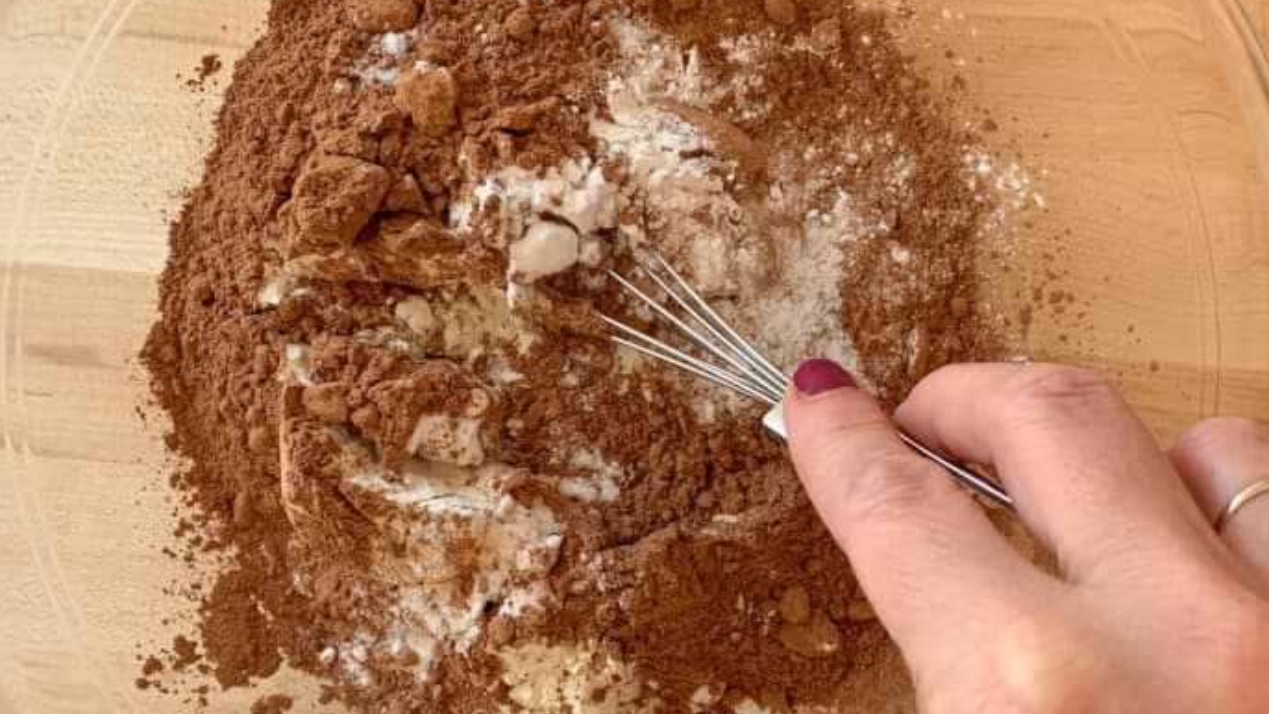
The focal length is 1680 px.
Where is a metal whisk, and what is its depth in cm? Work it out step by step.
Location: (733, 356)
Opposite edges: (607, 272), (1009, 507)
Size in pixels = sqrt((1009 - 607)^2 + (507 - 272)^2) = 466 px
Actual size ≈ 7.2 cm
Distance from the camera = focal length * actual size / size in pixels = 1680 * 7.2 / 466 = 26.0 cm
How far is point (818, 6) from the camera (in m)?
0.268
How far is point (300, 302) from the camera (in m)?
0.255
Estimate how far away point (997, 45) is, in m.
0.277
